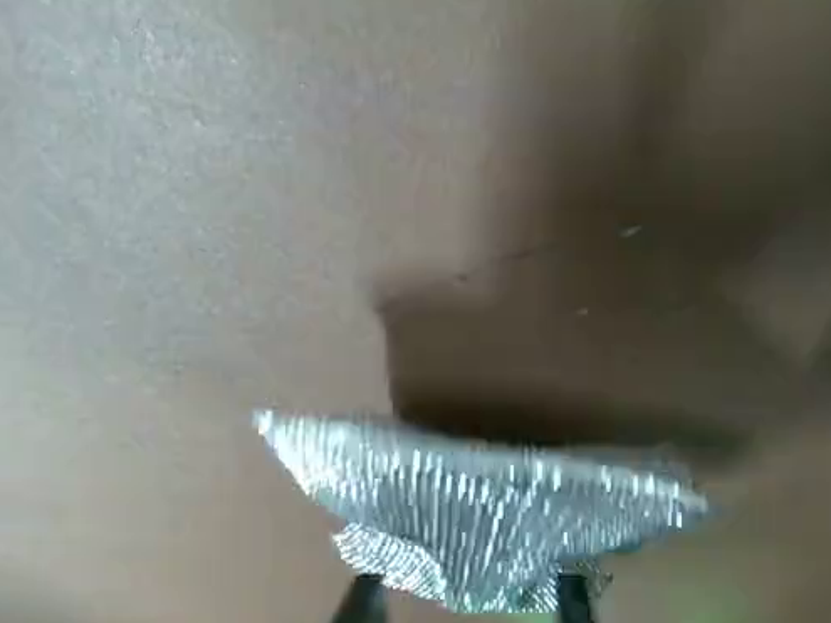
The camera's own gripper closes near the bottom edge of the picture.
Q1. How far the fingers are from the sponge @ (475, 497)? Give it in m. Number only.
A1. 0.051

